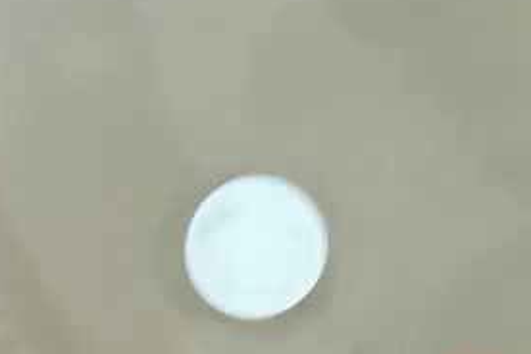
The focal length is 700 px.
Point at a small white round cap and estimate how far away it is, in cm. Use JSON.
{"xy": [256, 247], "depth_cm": 26.5}
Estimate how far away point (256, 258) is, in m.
0.26
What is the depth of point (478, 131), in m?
0.29
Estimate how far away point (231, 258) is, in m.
0.26
